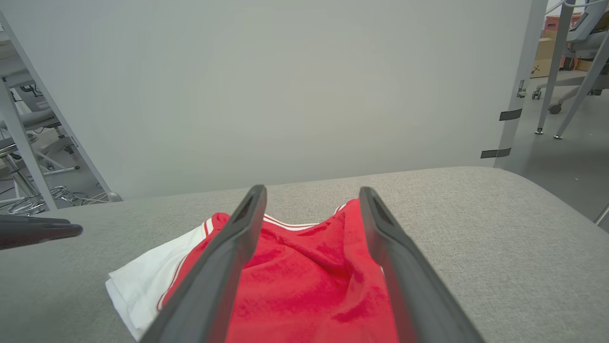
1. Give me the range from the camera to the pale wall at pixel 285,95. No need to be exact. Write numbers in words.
five hundred forty-four millimetres
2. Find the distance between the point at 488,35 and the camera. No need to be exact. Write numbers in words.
four hundred twenty-nine millimetres
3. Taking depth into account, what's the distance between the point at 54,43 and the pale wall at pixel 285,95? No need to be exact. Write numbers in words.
six hundred eight millimetres
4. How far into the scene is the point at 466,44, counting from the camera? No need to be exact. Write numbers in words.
four hundred forty-one millimetres
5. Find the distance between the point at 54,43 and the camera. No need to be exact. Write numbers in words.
five hundred forty-seven millimetres
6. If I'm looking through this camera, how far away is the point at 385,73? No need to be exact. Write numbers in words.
four hundred eighty-nine millimetres
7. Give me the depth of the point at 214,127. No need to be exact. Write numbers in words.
six hundred eleven millimetres
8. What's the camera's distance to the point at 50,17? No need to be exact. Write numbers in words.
five hundred fifteen millimetres
